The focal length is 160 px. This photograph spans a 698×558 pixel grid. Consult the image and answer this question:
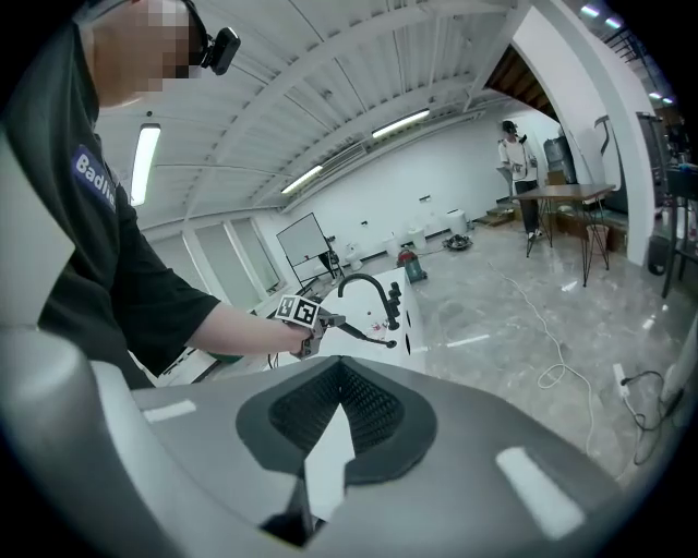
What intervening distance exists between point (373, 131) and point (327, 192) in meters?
2.41

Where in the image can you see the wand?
(370, 337)

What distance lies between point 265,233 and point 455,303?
478.2 cm

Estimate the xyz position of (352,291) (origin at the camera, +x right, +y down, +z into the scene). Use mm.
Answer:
(72, 165, 1566)

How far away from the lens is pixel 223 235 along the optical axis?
3.38 meters

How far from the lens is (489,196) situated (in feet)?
10.85

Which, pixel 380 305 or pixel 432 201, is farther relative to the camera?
pixel 432 201

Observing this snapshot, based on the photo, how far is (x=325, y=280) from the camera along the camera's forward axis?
4867 millimetres

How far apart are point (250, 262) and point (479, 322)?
460.9cm

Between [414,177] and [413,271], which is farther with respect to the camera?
[414,177]

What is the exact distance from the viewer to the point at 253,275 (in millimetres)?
3838

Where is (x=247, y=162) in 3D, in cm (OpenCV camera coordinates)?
(-177.5, -201.8, 237.0)

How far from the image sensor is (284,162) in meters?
3.02

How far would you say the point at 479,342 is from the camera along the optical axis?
0.96 meters

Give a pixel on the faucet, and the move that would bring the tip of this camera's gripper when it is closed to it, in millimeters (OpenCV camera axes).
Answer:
(382,292), offset (165, 25, 581)

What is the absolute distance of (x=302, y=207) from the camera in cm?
515.2

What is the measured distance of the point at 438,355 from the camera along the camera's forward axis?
41.80 inches

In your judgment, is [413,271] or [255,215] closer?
[413,271]

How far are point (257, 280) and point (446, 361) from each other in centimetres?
415.7
